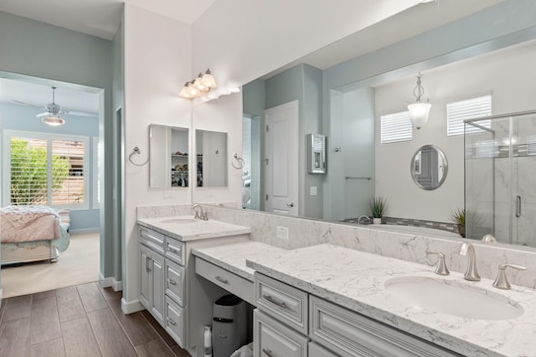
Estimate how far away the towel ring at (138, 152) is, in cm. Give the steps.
Opposite edges: (132, 148), (146, 164)
Real span ≈ 21.2 cm
Span in pixels = sqrt((146 - 132)^2 + (164 - 148)^2) = 21 px
Focal length ≈ 320 px
Distance from the camera = focal length * real span / span in pixels = 320 * 21.2 / 21 = 323.0 cm
